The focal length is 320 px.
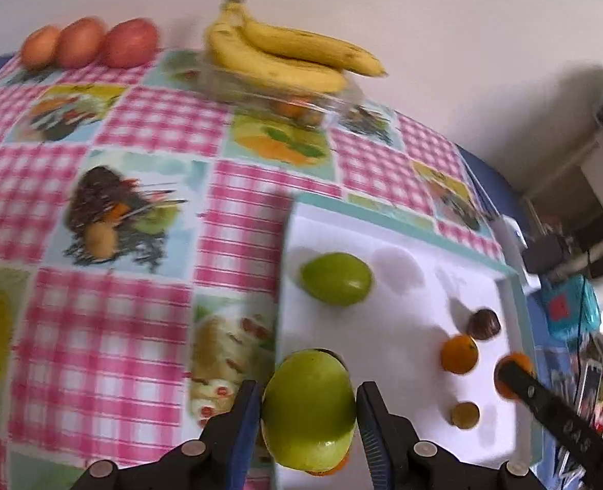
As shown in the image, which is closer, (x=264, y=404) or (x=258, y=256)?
(x=264, y=404)

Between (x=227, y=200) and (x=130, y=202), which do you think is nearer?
(x=130, y=202)

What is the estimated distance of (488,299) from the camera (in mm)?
318

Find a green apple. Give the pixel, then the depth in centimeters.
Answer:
(309,409), 9.4 centimeters

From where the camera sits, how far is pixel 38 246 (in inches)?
6.95

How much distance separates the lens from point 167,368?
0.565 feet

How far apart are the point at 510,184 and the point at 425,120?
27.3 cm

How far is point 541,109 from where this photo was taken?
17.17 inches

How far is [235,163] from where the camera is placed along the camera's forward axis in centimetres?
27.6

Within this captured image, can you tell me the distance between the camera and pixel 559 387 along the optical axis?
11.88 inches

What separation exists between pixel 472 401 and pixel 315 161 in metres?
0.281

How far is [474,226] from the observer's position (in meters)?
0.374

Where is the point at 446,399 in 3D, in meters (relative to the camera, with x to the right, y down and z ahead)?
(0.127, 0.128, 0.227)

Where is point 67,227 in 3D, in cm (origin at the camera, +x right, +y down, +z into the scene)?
(-17.8, -2.3, 19.4)

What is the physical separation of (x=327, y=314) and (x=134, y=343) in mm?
138

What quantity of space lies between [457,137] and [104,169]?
1.842 ft

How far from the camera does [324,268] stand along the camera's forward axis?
216 millimetres

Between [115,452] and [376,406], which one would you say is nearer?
[376,406]
